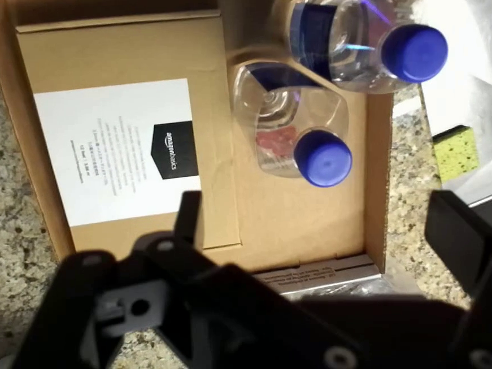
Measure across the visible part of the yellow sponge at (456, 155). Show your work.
Actual span ≈ 7.5 cm
Endpoints: (450, 129), (462, 175)
Span in pixels = √((462 - 450)² + (175 - 129)²) = 48 px
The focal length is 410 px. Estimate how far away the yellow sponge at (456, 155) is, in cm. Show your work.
Depth = focal length · actual span / span in pixels = 410 · 7.5 / 48 = 64.1 cm
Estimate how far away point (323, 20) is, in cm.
27.8
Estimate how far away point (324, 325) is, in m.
0.077
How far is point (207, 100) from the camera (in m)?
0.366
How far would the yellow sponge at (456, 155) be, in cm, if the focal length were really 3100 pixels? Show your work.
Depth = focal length · actual span / span in pixels = 3100 · 7.5 / 48 = 484.4 cm
